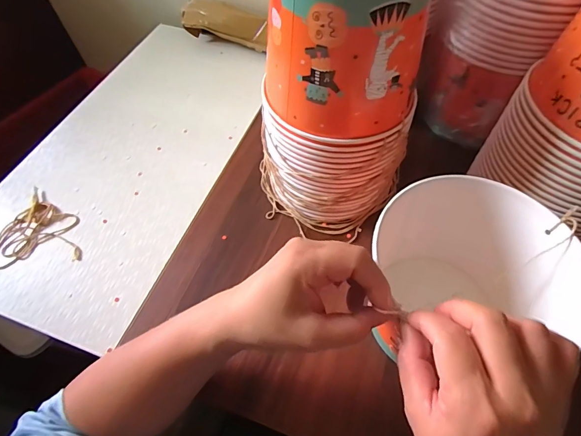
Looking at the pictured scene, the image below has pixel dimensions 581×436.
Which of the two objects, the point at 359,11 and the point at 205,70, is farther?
the point at 205,70

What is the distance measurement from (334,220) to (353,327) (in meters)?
0.23

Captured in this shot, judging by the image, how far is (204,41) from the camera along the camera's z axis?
69.2cm

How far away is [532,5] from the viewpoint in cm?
34.5

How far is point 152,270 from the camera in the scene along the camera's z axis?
42.4cm

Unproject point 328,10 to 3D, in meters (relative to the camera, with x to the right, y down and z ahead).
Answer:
(0.028, -0.154, 0.268)

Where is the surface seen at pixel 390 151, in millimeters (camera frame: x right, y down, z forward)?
(105, -70, 381)

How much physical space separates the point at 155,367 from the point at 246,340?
3.38 inches

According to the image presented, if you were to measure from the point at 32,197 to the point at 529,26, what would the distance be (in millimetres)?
611

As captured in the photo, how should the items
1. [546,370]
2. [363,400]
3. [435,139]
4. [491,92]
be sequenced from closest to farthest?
[546,370], [363,400], [491,92], [435,139]

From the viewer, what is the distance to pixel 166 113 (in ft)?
1.91

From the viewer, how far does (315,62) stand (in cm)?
29.9

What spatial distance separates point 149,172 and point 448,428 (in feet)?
1.52

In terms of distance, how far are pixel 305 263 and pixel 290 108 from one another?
7.15 inches

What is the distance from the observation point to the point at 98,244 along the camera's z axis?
0.45 meters

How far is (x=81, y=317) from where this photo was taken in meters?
0.39

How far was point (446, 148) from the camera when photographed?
53.9 cm

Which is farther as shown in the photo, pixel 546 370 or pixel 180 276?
pixel 180 276

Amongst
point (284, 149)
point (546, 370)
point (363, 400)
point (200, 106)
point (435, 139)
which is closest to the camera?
point (546, 370)

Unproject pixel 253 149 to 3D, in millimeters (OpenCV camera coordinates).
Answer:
(-53, -98, 523)

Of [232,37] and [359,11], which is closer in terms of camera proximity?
[359,11]

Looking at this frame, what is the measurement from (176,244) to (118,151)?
0.19m

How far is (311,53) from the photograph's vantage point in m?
0.29
